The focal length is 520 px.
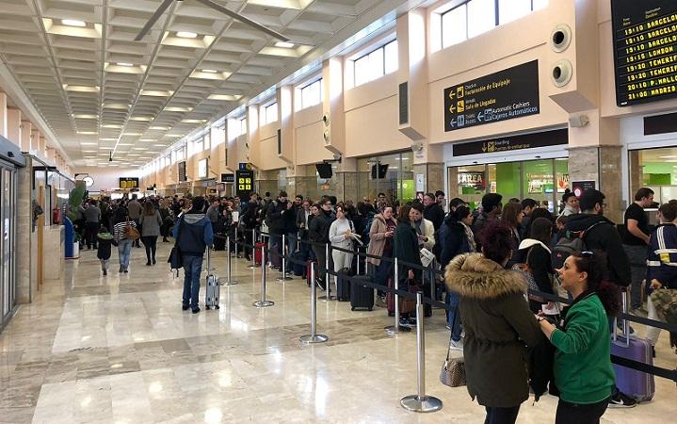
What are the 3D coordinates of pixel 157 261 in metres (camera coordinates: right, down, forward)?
(-5.20, 1.42, 15.03)

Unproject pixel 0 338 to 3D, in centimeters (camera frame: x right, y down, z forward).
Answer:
(-438, 164, 677)

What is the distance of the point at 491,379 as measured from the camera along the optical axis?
2.78m

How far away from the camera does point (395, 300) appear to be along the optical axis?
7.06 m

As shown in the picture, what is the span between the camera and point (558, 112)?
982 centimetres

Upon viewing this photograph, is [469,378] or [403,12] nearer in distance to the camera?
[469,378]

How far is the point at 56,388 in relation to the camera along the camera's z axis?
4.99m

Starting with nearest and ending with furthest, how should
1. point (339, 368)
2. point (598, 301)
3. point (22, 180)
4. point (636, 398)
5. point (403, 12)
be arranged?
point (598, 301), point (636, 398), point (339, 368), point (22, 180), point (403, 12)

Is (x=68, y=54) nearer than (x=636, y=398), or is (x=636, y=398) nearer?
(x=636, y=398)

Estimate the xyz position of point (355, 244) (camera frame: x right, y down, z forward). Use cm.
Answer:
(32, 62, 997)

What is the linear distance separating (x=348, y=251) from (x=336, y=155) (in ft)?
32.6

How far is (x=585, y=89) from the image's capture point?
8.96 m

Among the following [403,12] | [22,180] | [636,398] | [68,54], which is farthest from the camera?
[68,54]

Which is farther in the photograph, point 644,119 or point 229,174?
point 229,174

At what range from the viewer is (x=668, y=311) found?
4.91 meters

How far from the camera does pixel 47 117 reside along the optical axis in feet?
91.3

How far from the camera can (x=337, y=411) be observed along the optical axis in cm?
440

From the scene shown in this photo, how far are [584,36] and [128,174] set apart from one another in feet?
227

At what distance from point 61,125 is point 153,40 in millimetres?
19837

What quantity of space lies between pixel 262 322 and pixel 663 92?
273 inches

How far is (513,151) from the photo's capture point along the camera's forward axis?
11.4 metres

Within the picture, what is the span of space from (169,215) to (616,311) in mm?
21443

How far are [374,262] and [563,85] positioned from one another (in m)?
4.58
